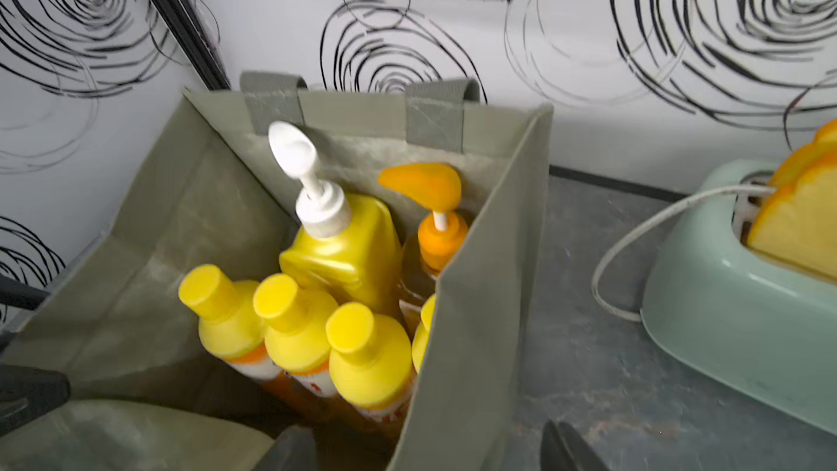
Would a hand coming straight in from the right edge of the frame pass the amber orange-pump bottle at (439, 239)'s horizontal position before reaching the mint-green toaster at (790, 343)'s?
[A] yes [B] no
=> B
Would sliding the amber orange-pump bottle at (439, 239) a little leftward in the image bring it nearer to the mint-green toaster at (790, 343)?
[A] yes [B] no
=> B
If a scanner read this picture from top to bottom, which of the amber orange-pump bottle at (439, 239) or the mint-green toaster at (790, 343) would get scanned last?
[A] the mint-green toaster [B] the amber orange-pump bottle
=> A
